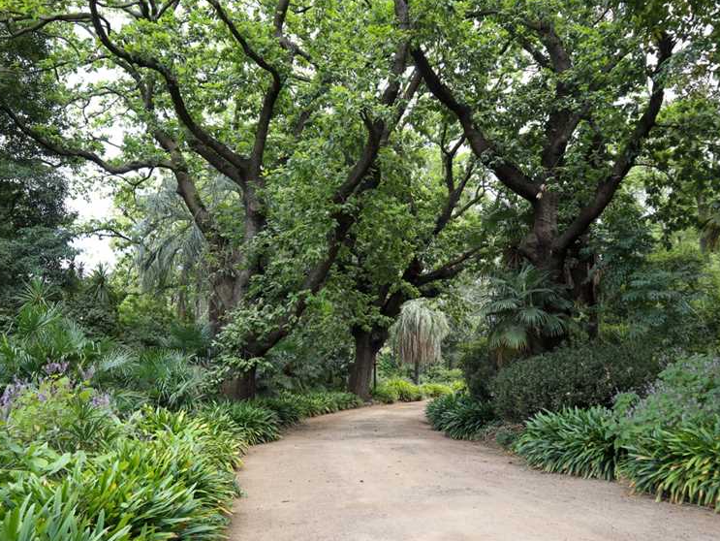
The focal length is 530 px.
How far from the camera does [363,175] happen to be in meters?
12.0

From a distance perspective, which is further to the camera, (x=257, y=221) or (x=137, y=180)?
(x=137, y=180)

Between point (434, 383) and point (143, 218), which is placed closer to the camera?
point (143, 218)

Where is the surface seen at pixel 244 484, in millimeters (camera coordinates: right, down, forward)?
(-1508, 2789, 6896)

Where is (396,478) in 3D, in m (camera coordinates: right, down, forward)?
(0.47, 2.69, 6.91)

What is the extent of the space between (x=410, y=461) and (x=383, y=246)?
7185mm

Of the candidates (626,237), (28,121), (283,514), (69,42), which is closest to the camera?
(283,514)

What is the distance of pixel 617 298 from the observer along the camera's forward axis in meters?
11.7

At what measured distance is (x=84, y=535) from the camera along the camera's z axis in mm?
2800

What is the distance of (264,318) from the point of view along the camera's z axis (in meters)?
11.4

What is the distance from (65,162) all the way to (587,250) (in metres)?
14.9

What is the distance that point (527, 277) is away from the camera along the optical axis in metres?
11.2

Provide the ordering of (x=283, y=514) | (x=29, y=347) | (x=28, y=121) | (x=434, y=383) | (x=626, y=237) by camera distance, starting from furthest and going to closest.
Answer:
(x=434, y=383), (x=28, y=121), (x=626, y=237), (x=29, y=347), (x=283, y=514)

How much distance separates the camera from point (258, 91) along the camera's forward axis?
44.9 ft

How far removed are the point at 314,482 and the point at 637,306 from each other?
7.32 m

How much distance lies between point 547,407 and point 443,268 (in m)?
8.07

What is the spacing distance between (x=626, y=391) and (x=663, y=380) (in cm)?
80

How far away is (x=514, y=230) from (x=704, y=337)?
4.64m

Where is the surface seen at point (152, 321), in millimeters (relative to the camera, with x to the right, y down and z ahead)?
(-6120, 1501, 15508)

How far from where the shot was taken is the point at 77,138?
14.1m

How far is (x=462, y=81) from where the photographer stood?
461 inches

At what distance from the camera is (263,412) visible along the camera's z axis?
11283 millimetres
